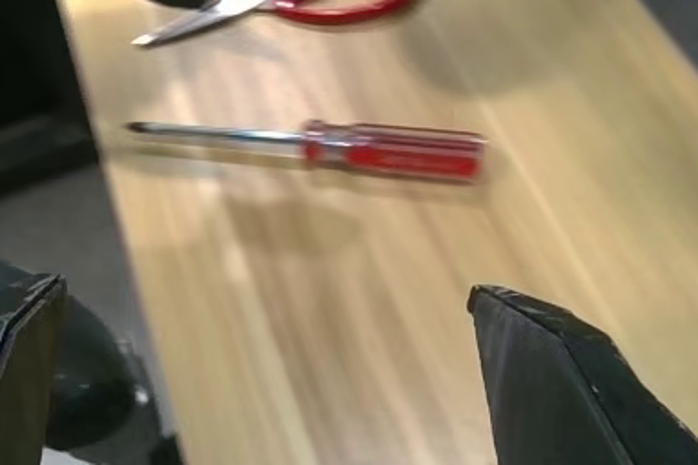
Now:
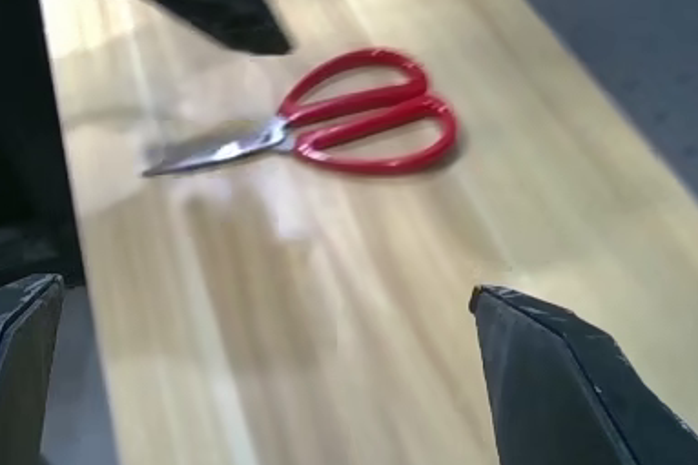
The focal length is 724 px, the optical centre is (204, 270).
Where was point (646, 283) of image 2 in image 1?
[597, 97]
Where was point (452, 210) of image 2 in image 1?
[421, 49]
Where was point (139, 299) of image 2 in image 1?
[145, 160]
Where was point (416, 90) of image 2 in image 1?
out of view
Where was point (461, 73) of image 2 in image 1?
out of view
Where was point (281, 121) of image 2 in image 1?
out of view
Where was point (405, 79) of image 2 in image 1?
out of view
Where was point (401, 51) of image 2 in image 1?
out of view
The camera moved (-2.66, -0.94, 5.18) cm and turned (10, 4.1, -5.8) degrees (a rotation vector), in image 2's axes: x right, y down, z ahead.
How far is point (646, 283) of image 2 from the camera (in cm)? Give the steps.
Same point in image 1: (597, 97)
Lens distortion: small
Corrected for the turn = (597, 97) rotated by (-10, -4.1, 5.8) degrees = (533, 265)
Shift in x = 533 − 646 = -113 px
Pixels from centre = 533 − 204 = 329 px
Depth = (focal length × move right − pixels from centre × move ahead) ÷ shift = (724 × (-2.66) − 329 × 5.18) ÷ (-113) = (-1925.84 − 1704.22) ÷ (-113) = -3630.06 ÷ (-113) = 32.1 cm
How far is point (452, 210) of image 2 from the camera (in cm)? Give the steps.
Same point in image 1: (421, 49)
Lens distortion: small
Corrected for the turn = (421, 49) rotated by (-10, -4.1, 5.8) degrees = (373, 203)
Shift in x = 373 − 452 = -79 px
Pixels from centre = 373 − 204 = 169 px
Depth = (focal length × move right − pixels from centre × move ahead) ÷ shift = (724 × (-2.66) − 169 × 5.18) ÷ (-79) = (-1925.84 − 875.42) ÷ (-79) = -2801.26 ÷ (-79) = 35.5 cm
